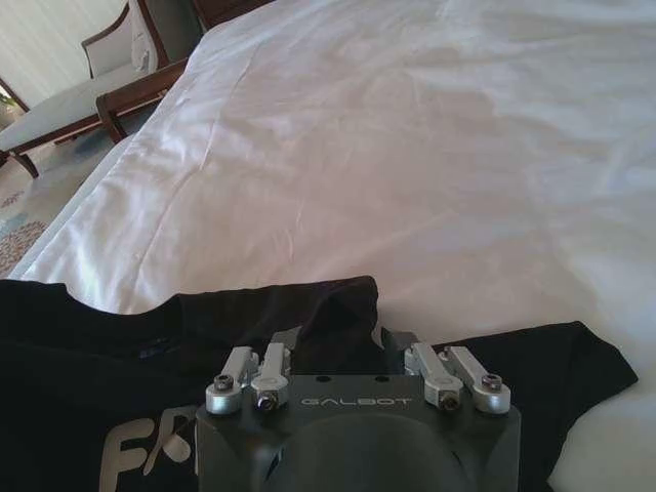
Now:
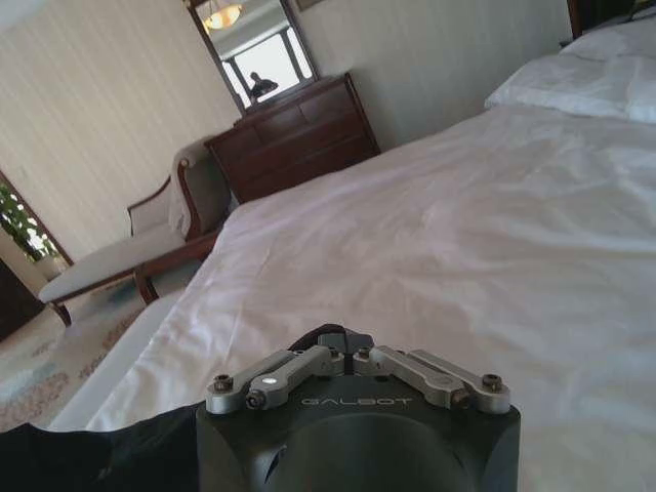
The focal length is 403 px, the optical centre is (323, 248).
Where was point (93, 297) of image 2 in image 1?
[59, 148]
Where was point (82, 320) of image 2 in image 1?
[50, 171]
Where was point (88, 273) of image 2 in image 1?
[46, 118]
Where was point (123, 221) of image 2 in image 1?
[80, 61]
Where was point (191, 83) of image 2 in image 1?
out of view
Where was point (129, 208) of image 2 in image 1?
[84, 44]
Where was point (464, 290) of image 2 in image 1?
[488, 76]
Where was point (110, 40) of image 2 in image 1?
out of view
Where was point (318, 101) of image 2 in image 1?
out of view
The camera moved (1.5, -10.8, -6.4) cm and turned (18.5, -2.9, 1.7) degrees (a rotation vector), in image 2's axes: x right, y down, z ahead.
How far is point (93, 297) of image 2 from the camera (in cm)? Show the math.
Match in image 1: (59, 148)
Lens distortion: small
Without the rotation = (59, 148) rotated by (-18.5, 2.9, -1.7) degrees = (92, 288)
Parallax in y = 288 - 297 = -9 px, too small to triangulate
Depth ~ 391.1 cm
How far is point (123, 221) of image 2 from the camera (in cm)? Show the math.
Match in image 1: (80, 61)
Lens distortion: small
Without the rotation = (80, 61) rotated by (-18.5, 2.9, -1.7) degrees = (123, 212)
Parallax in y = 212 - 221 = -9 px, too small to triangulate
Depth ~ 378.3 cm
